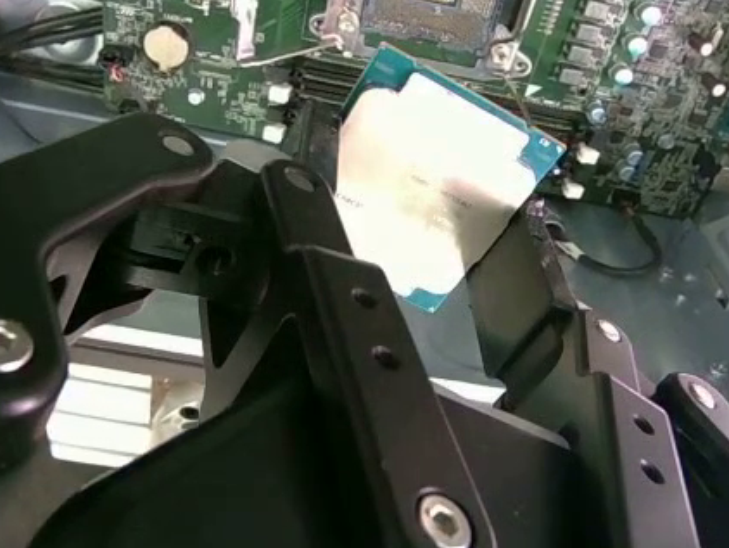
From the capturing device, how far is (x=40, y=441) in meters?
0.07

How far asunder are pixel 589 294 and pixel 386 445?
248 millimetres

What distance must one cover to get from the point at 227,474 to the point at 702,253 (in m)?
0.29

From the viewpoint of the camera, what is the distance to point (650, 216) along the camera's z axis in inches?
13.96

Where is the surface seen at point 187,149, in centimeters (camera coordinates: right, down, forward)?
(-2.7, -1.9, 10.4)

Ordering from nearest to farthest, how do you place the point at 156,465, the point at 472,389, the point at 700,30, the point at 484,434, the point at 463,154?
the point at 156,465 < the point at 484,434 < the point at 463,154 < the point at 472,389 < the point at 700,30

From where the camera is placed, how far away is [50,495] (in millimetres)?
66

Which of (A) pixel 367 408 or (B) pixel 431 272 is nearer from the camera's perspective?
(A) pixel 367 408

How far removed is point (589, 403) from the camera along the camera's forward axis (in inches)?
3.90

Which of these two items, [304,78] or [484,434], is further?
[304,78]

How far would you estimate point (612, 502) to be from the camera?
0.261 ft

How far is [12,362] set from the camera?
0.211 ft

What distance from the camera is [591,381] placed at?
0.338 ft

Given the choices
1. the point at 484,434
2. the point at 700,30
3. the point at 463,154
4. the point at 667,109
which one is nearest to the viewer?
the point at 484,434

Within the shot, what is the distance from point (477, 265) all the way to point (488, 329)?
1.8 centimetres

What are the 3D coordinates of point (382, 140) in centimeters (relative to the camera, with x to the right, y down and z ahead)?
(0.4, -2.8, 14.1)

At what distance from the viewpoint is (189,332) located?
8.54 inches

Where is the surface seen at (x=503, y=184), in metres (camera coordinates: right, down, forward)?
(0.030, -0.019, 0.145)

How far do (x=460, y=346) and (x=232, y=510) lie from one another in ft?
0.63

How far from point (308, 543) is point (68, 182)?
54 millimetres

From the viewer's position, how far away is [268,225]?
10.4 centimetres

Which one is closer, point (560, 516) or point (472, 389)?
point (560, 516)
